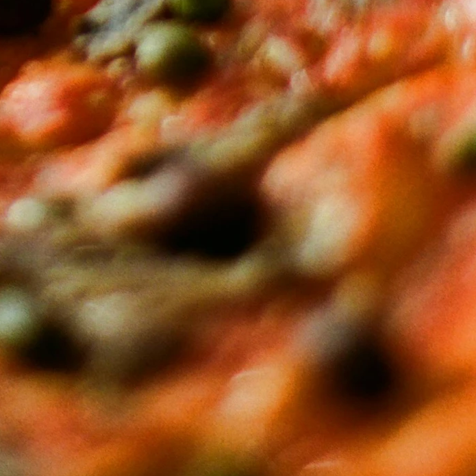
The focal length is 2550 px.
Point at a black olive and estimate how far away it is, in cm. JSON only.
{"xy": [207, 213], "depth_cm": 35.8}
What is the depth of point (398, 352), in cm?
34.3
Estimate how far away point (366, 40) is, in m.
0.382
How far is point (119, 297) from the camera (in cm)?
35.3
